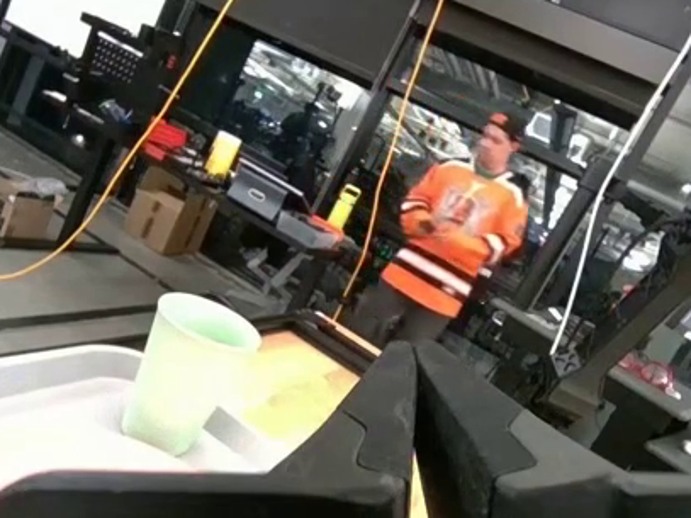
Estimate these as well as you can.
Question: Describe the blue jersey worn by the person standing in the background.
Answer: The jersey is actually orange, with white and dark stripes.

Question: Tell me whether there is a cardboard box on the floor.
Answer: Yes, on the left.

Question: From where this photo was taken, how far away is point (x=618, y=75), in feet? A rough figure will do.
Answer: 9

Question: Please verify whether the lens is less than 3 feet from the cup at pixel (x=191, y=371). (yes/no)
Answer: Yes.

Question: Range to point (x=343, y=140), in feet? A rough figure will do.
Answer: 11

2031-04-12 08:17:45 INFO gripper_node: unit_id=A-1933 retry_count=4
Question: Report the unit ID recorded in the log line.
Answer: The unit ID in the log line is A-1933.

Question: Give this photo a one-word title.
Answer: Workshop

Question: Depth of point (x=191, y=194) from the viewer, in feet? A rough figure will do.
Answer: 11

